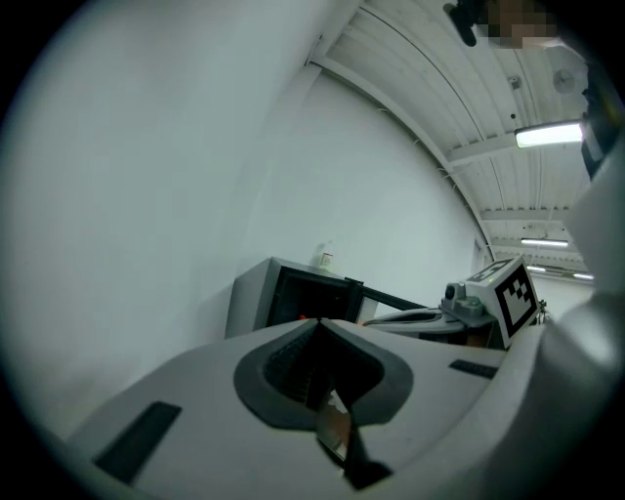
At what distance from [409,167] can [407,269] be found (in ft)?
3.622

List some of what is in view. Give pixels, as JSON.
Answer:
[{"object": "fridge", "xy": [293, 293]}]

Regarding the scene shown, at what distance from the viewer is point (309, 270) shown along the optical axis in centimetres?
66.7

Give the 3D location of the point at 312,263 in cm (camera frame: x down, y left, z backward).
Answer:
(10.0, 1.4, -97.7)

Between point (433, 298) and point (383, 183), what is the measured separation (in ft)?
5.527

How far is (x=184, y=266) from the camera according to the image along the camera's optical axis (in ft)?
1.759

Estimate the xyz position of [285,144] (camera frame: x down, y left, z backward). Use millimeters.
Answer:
(-705, 192, -865)

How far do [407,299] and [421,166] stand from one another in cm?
157.7

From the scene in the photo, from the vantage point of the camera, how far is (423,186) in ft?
4.704

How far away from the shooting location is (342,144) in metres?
1.020

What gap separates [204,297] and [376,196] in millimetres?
1419

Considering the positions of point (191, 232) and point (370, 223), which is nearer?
point (191, 232)

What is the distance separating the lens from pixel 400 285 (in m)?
1.327

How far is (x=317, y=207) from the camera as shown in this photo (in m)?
0.974

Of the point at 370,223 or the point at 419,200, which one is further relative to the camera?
the point at 419,200

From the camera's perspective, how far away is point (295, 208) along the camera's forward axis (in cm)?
91.9

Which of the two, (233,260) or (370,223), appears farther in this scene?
(370,223)

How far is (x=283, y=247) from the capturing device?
2.968 ft
